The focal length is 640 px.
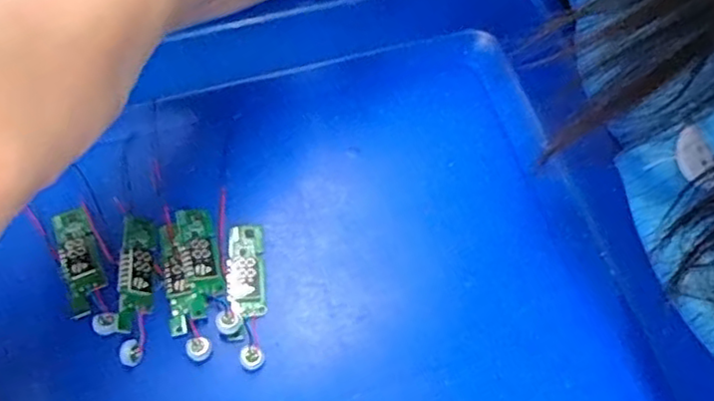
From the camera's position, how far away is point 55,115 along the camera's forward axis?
0.492 feet

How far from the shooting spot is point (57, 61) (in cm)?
14.7

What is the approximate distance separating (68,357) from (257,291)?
66 millimetres

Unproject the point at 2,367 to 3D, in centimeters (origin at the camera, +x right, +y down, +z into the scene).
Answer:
(-11.4, 5.4, 20.6)

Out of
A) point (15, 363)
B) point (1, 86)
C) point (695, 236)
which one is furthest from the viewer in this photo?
point (15, 363)

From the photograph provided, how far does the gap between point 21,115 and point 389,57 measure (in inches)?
6.56

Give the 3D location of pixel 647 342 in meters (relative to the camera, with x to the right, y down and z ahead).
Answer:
(0.101, 0.049, 0.224)

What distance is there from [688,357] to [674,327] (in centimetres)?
1.1

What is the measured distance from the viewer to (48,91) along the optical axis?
0.147 metres

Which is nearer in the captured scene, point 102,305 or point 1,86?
point 1,86

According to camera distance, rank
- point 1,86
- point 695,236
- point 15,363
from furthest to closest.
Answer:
1. point 15,363
2. point 695,236
3. point 1,86

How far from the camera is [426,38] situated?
0.280 metres

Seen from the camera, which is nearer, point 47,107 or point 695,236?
point 47,107

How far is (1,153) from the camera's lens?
0.143 meters

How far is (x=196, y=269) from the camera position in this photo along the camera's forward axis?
22.3cm

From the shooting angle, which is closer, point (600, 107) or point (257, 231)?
point (600, 107)

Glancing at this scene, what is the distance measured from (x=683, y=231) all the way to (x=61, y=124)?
0.164 metres

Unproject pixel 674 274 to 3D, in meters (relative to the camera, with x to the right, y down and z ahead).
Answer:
(0.089, 0.021, 0.179)

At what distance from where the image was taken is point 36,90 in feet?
0.476

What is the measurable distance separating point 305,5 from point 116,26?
0.374 feet

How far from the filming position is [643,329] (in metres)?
0.226

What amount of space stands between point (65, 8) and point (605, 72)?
159 millimetres

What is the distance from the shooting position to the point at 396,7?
0.890 ft
